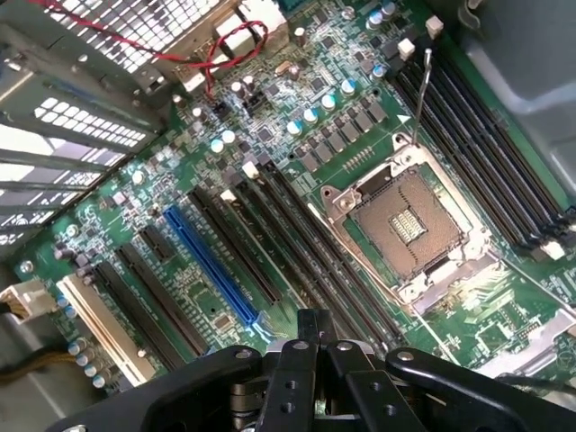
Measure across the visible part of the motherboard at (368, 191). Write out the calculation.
Actual size ≈ 30.8 cm
Endpoints: (83, 200), (559, 186)
Size in the image = √((559 − 83)² + (200 − 186)²) = 476 px
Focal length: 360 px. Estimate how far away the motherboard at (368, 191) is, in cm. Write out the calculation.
Distance = focal length × actual size / size in the image = 360 × 30.8 / 476 = 23.3 cm
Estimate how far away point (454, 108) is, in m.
0.21
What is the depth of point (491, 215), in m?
0.22
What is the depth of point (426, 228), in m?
0.22
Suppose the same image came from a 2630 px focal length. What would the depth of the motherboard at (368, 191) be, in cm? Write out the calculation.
Distance = focal length × actual size / size in the image = 2630 × 30.8 / 476 = 170.2 cm
